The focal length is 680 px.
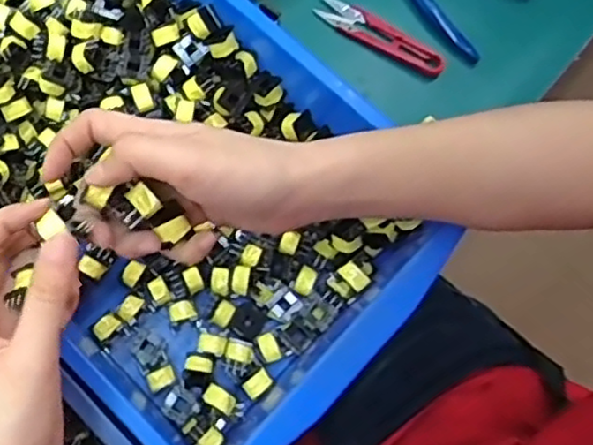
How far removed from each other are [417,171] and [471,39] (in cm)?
20.1

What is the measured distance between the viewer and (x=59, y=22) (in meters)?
0.43

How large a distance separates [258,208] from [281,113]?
0.14 m

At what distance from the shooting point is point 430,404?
1.915 ft

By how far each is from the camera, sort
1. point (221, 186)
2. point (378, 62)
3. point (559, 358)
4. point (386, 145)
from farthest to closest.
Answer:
1. point (559, 358)
2. point (378, 62)
3. point (386, 145)
4. point (221, 186)

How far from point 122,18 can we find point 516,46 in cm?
30.3

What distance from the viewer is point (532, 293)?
2.047ft

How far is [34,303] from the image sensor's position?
292mm

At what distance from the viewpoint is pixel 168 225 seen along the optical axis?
341 millimetres

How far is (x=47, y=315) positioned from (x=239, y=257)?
7.14 inches

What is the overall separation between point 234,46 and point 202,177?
158mm

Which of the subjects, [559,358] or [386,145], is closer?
[386,145]

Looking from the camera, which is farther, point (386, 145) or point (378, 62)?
point (378, 62)

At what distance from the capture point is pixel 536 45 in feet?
1.82

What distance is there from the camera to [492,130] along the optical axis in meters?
0.39

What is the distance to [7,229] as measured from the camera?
12.07 inches

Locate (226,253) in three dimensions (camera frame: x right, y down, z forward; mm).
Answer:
(-49, 20, 462)

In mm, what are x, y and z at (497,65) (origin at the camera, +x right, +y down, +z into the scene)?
(147, -120, 537)

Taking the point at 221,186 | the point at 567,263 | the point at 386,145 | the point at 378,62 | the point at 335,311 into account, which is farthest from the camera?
the point at 567,263

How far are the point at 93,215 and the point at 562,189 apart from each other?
0.25 metres

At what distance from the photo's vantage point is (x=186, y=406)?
44.4 cm

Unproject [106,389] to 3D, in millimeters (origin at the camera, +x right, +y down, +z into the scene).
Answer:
(-106, 92, 375)

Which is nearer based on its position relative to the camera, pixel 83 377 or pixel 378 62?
pixel 83 377
